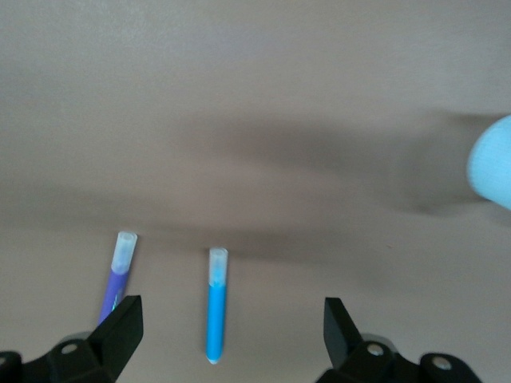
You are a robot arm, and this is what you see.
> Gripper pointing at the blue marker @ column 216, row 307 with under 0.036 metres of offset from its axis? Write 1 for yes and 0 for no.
0
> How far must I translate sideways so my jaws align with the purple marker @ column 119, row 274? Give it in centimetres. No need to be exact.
11 centimetres to the left.
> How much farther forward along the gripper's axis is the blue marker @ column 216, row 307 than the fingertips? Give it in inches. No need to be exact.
5 inches.
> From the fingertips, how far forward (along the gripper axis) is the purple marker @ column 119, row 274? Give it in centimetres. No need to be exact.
10 centimetres.
